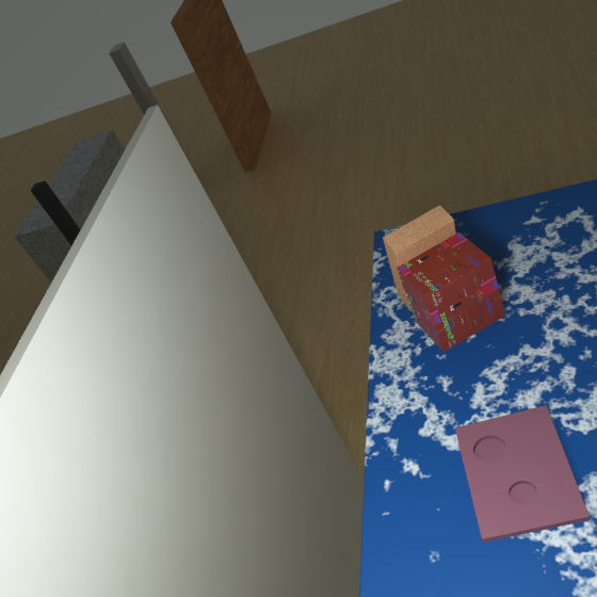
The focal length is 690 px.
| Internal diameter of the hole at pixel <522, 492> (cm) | 3.5 cm |
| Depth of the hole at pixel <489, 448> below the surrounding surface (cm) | 0.7 cm |
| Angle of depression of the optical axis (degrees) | 37 degrees |
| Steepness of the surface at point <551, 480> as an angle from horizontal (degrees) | 0 degrees |
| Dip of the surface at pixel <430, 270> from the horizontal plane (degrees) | 0 degrees |
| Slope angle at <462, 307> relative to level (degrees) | 90 degrees |
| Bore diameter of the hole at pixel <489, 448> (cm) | 4.4 cm |
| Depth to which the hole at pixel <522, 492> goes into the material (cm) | 0.6 cm |
